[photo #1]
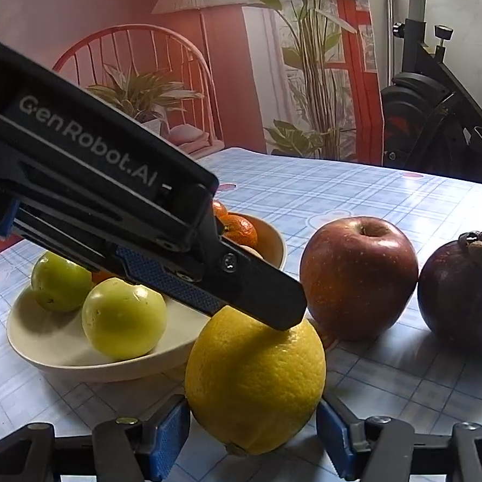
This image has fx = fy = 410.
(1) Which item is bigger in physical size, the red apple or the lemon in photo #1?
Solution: the red apple
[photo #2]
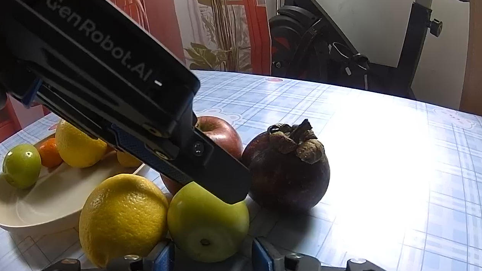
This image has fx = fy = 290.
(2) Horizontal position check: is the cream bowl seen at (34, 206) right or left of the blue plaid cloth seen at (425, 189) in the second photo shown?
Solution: left
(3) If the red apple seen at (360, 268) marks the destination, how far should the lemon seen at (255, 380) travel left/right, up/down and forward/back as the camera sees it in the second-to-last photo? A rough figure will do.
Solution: right by 5 cm, up by 4 cm, forward by 7 cm
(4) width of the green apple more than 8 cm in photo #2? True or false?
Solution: false
